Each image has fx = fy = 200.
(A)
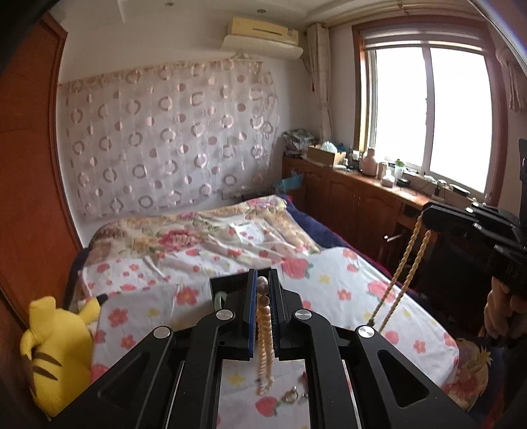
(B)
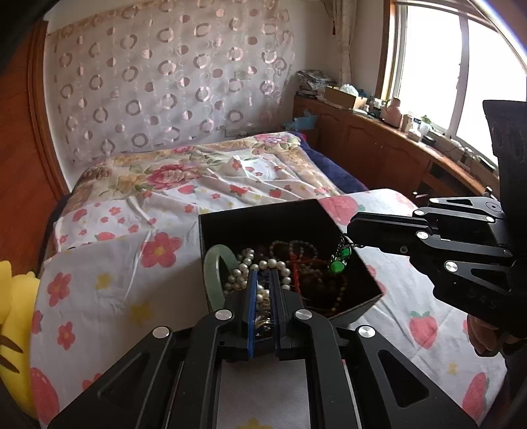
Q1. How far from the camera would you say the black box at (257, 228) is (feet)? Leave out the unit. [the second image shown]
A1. 0.7

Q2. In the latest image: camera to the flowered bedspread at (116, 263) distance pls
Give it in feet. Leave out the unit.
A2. 0.6

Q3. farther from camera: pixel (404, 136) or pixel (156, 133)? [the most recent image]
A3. pixel (156, 133)

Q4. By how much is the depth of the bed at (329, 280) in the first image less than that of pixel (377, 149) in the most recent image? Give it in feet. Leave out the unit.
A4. 2.5

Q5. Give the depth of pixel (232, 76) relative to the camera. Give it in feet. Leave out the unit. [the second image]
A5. 4.8

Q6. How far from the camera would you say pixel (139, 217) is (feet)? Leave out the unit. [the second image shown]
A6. 2.1

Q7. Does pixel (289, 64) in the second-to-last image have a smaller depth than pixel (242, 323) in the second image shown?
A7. No.

